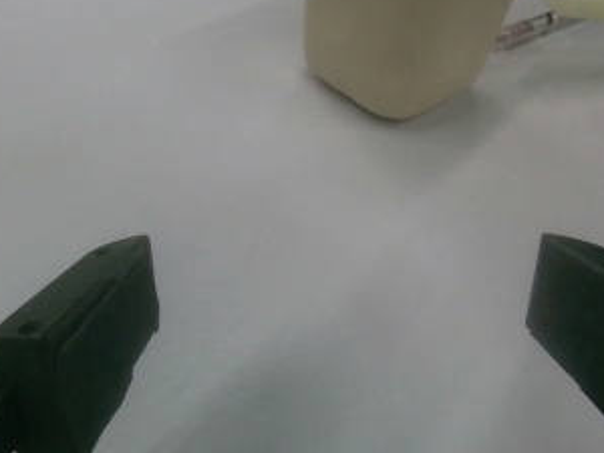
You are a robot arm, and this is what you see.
Input: I want to know how far the spot at pixel (307, 125) is from the camera.
Output: 22.2 cm.
Input: I want to know how far the cup at (401, 41) is from the camera.
Output: 18.6 cm.
Input: I want to know how far the spot at pixel (458, 403) is from the camera.
Output: 13.9 cm.
Input: I want to know how far the spot at pixel (49, 403) is from the camera.
Output: 6.1 cm.
Input: I want to know how far the spot at pixel (149, 117) is from the camera.
Output: 21.8 cm.
Input: I want to know how far the spot at pixel (23, 407) is from the camera.
Output: 6.1 cm.
